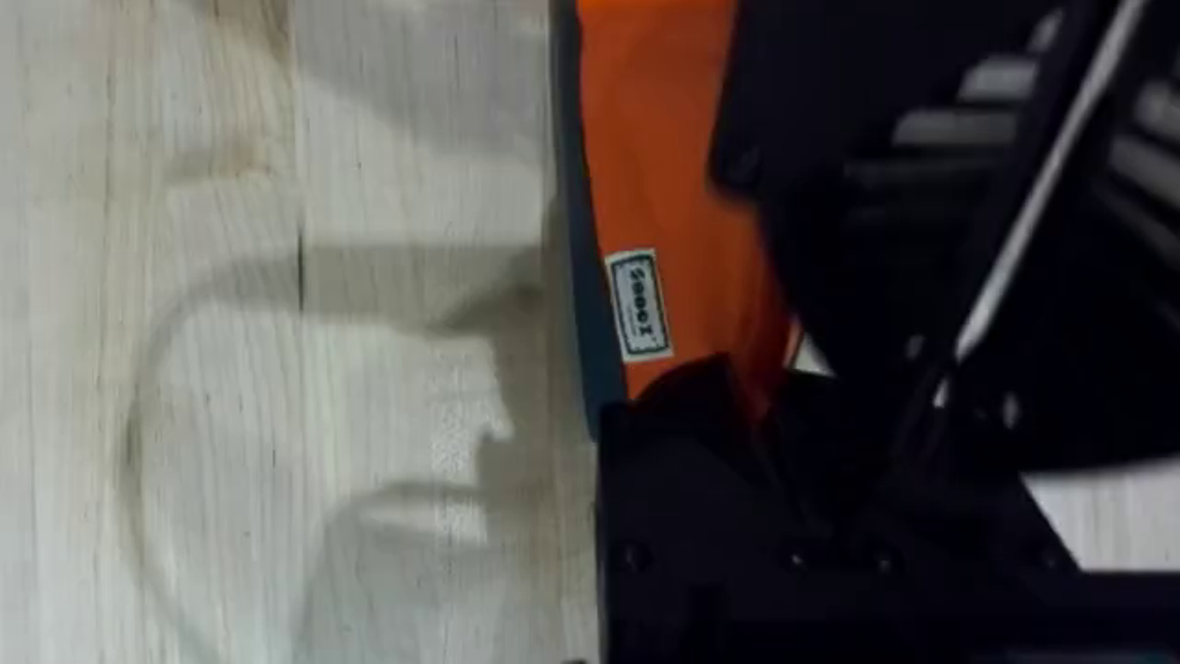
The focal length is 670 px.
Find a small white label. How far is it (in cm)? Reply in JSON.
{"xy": [637, 299], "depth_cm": 20.6}
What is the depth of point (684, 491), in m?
0.138
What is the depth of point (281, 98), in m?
0.253
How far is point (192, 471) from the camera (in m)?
0.245
